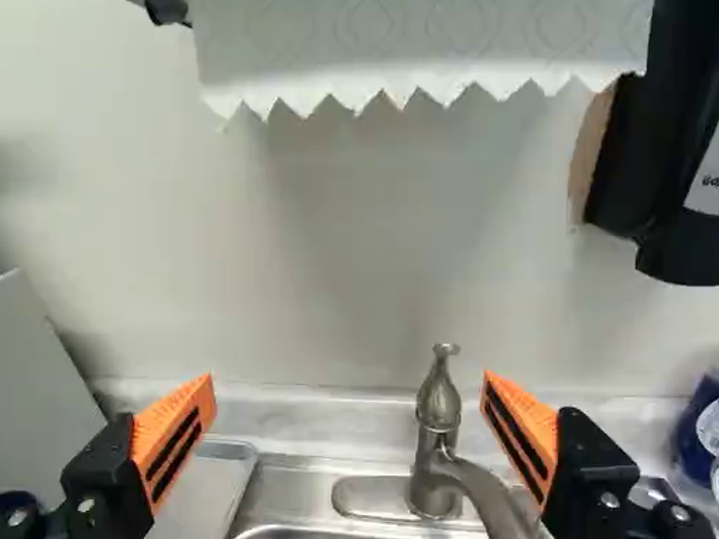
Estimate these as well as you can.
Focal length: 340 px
- From the camera's point of view, which is nearer: the surface at column 363, row 230 or the surface at column 471, row 52? Answer in JSON.
- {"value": "surface at column 471, row 52"}
- The surface at column 428, row 67 or the surface at column 175, row 203, farther from camera? Answer in JSON.
- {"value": "surface at column 175, row 203"}
- camera to the surface at column 343, row 289 distance pls
(in cm) Answer in JSON.
- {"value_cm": 42.4}
- The surface at column 471, row 52 and the surface at column 342, row 164: distance? (in cm) Answer in JSON.
- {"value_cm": 21.7}
- In three-dimensional space, how far apart are the surface at column 343, row 289 and the surface at column 428, row 67? (in cm) Answer in JSON.
- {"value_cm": 29.2}
- I'd like the distance from the camera to the surface at column 76, row 376. (in cm) Answer in JSON.
- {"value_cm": 42.8}
- How far into the scene is the surface at column 342, row 164, counting from the camera? (in cm) Answer in JSON.
- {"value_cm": 36.5}
- Quick check: how far is the surface at column 175, row 203 from the surface at column 76, row 376? (in cm) Answer in JSON.
- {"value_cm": 28.0}
